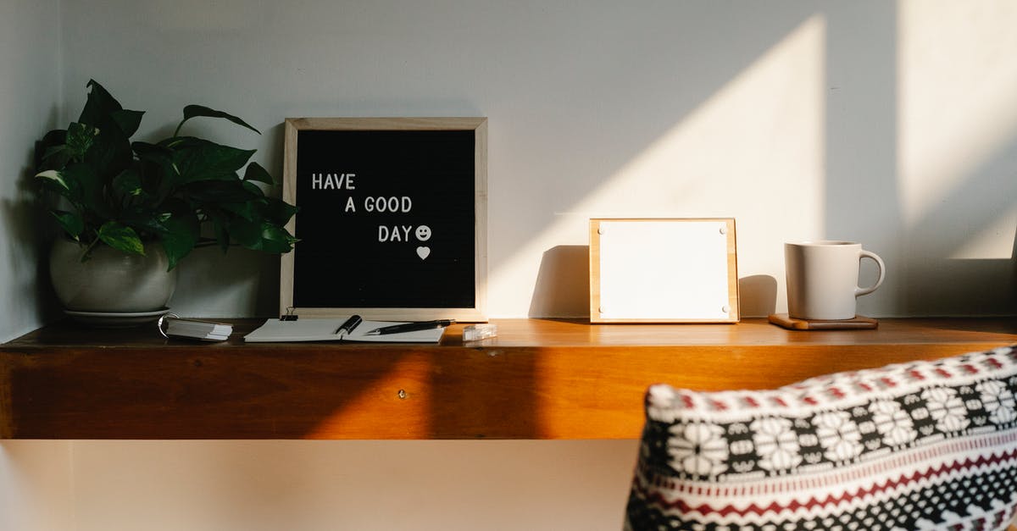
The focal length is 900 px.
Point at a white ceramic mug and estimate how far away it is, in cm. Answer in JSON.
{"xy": [825, 279], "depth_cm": 110.6}
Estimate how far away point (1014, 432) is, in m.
0.649
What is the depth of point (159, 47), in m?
1.190
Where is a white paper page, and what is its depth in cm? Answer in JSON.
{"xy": [663, 269], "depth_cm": 116.7}
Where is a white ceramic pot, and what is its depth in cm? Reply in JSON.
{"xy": [111, 279], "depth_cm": 107.5}
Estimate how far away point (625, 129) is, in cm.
120.6
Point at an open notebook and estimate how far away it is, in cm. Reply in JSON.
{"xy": [336, 332], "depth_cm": 104.5}
